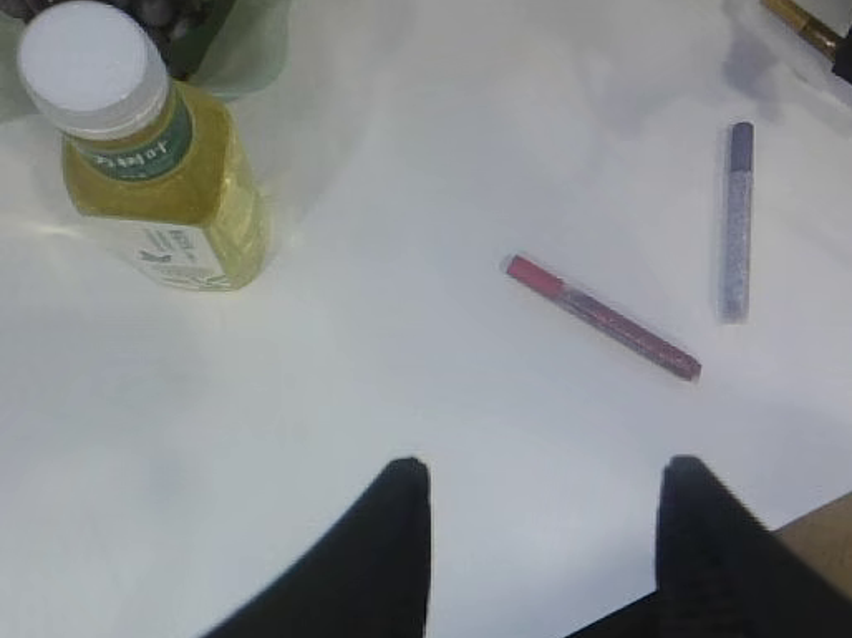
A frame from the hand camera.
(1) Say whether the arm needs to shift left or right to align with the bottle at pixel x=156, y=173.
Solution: Left
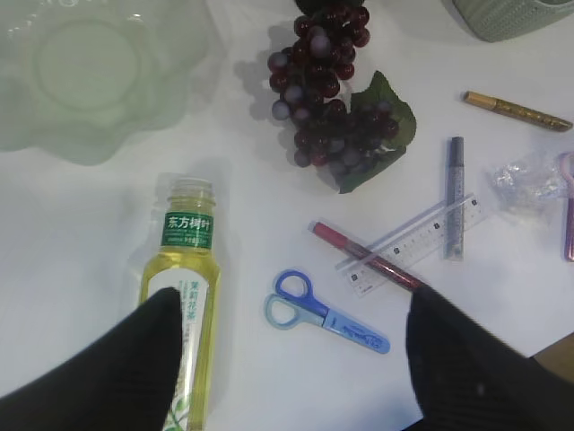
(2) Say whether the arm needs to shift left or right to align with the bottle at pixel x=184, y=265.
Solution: Left
